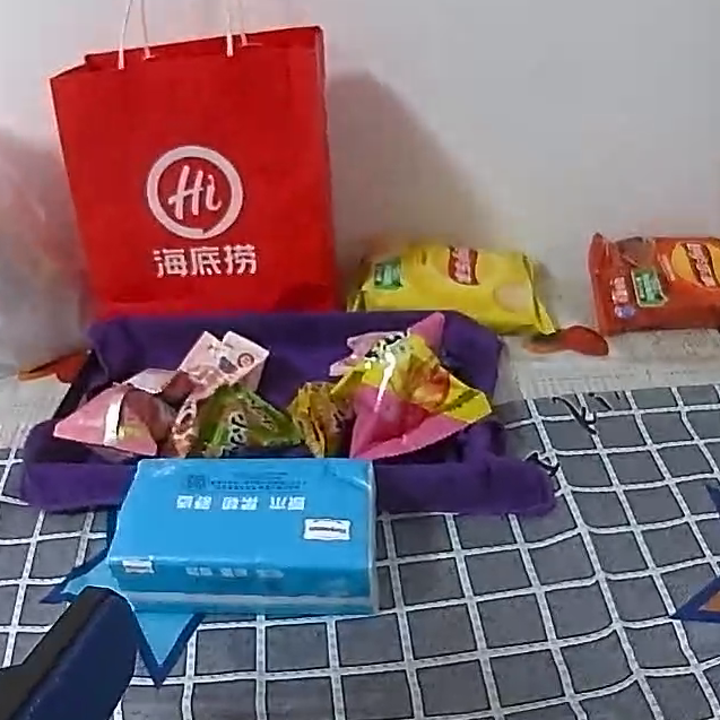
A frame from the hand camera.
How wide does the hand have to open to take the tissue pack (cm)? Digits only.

9.4

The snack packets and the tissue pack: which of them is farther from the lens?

snack packets

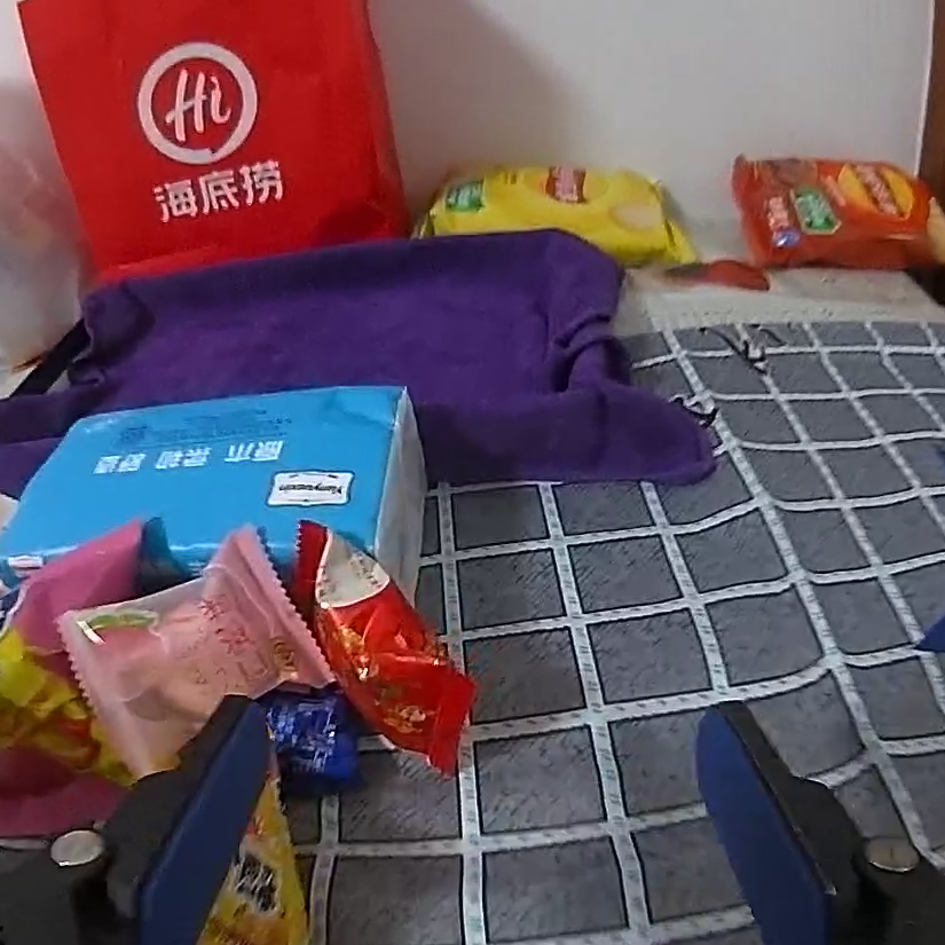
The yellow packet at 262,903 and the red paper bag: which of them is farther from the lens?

red paper bag

